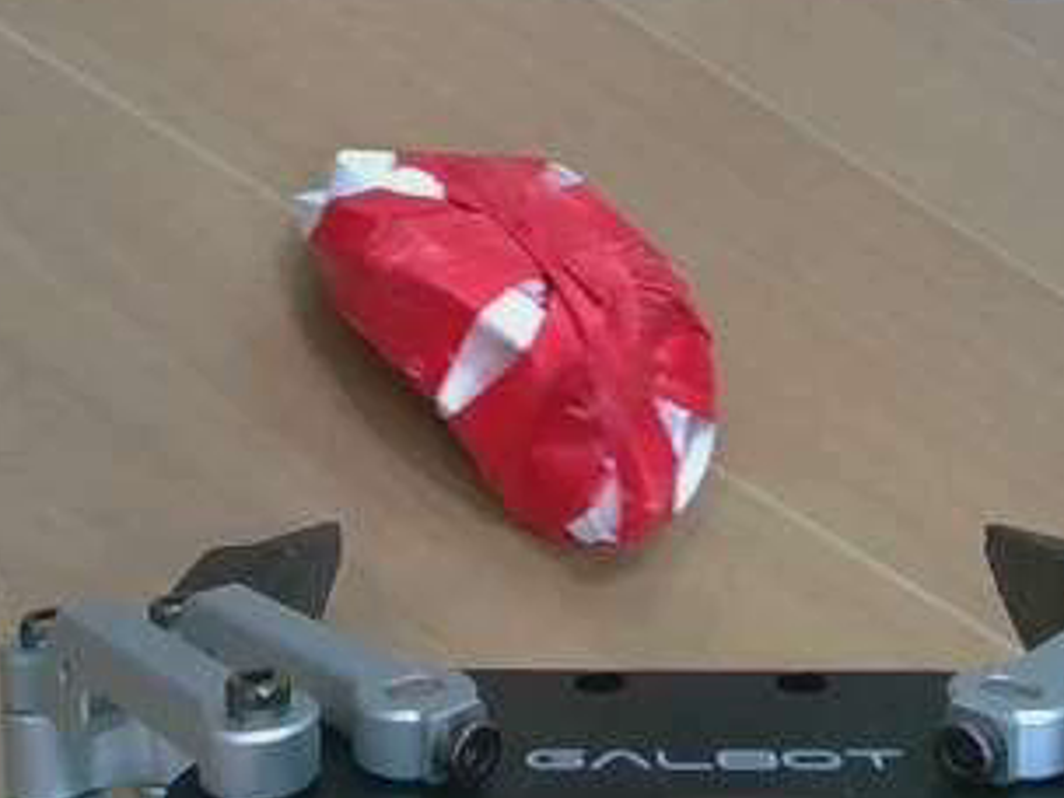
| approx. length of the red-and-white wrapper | 3 inches |
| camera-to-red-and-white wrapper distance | 9 inches |
